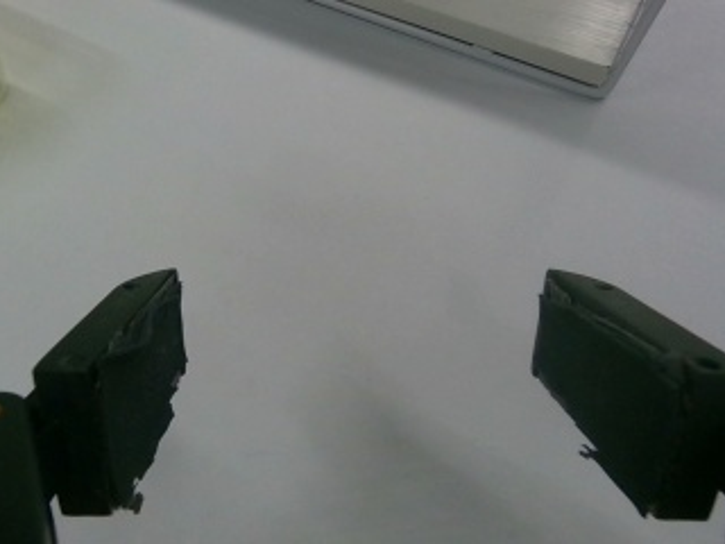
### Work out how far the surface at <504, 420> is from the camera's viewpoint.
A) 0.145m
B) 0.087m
A

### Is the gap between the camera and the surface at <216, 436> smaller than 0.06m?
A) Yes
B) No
B

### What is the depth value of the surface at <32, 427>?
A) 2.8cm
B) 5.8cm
B

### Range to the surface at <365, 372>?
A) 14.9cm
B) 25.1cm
A

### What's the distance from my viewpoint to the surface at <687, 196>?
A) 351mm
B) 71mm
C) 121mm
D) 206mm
D

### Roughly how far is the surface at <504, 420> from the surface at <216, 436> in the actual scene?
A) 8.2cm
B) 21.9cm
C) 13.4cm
A

